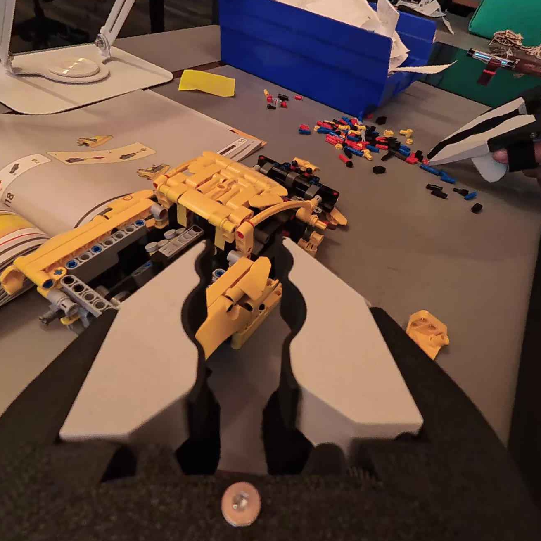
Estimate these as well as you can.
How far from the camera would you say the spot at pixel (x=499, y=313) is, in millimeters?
about 275 millimeters
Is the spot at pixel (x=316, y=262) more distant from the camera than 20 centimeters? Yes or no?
no
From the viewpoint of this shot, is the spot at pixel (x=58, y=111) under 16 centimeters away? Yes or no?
no
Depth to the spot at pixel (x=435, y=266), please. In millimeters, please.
about 300 millimeters
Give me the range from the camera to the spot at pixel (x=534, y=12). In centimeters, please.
about 103.8 centimeters
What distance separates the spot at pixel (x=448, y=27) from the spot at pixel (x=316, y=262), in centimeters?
about 139.3 centimeters
